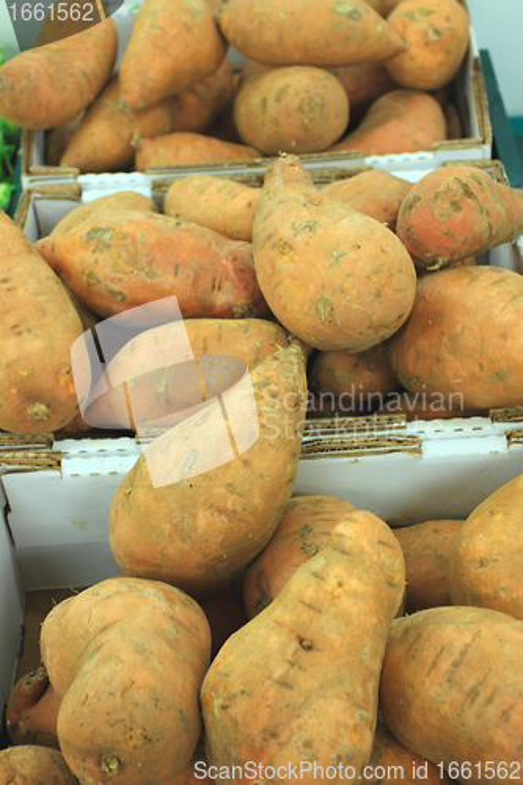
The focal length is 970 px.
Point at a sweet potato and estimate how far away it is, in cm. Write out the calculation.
Position in the image: (217, 492)
Opposite edges: (142, 573), (302, 354)
Apparent span = √((302 - 142)² + (573 - 354)²) = 271 px
Real span ≈ 16.0 cm
Depth = focal length × real span / apparent span = 970 × 16.0 / 271 = 57.3 cm
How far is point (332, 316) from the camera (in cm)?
60.8
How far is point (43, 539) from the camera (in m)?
0.687
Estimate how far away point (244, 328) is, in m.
0.655
